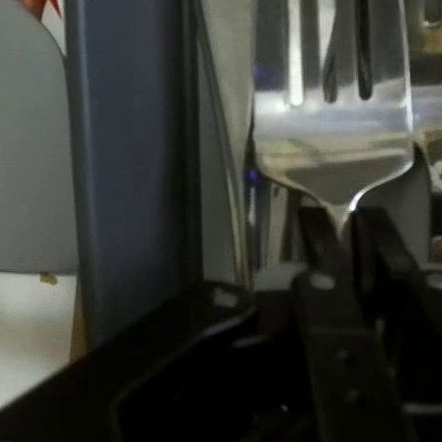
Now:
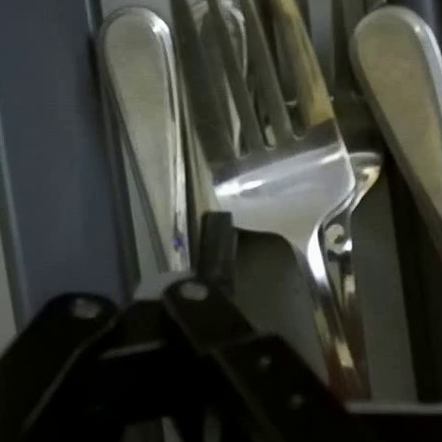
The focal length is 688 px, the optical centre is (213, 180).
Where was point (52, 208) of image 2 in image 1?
[122, 106]
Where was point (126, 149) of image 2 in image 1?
[202, 52]
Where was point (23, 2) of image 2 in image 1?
out of view
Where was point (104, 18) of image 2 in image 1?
out of view
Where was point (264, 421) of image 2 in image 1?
on the gripper
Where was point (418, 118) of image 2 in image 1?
out of view
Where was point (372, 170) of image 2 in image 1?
out of view
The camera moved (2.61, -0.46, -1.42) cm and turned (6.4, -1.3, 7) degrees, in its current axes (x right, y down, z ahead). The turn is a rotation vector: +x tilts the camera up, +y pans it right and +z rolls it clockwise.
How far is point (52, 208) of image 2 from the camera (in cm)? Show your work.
Same point in image 1: (122, 106)
Lens distortion: small
With the camera's turn undone = (122, 106) rotated by (-6.4, 1.3, -7) degrees = (135, 194)
Disparity in x = 135 − 52 = 83 px
Pixels from centre = 135 − 213 = -78 px
Depth = (focal length × move right − pixels from centre × move ahead) / disparity = (688 × 2.61 − (-78) × (-1.42)) / 83 = (1795.68 − 110.76) / 83 = 1684.92 / 83 = 20.3 cm
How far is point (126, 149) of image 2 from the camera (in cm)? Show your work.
Same point in image 1: (202, 52)
Lens distortion: small
With the camera's turn undone = (202, 52) rotated by (-6.4, 1.3, -7) degrees = (207, 131)
Disparity in x = 207 − 126 = 81 px
Pixels from centre = 207 − 213 = -6 px
Depth = (focal length × move right − pixels from centre × move ahead) / disparity = (688 × 2.61 − (-6) × (-1.42)) / 81 = (1795.68 − 8.52) / 81 = 1787.16 / 81 = 22.1 cm
